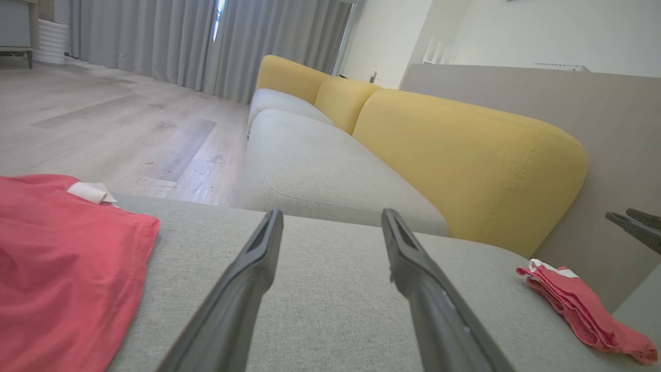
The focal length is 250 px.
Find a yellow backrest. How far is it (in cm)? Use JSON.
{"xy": [489, 161], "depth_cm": 70.4}
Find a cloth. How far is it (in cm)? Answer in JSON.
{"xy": [76, 243], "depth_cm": 16.8}
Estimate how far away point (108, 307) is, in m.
0.153
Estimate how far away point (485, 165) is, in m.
0.714
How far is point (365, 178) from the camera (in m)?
0.721
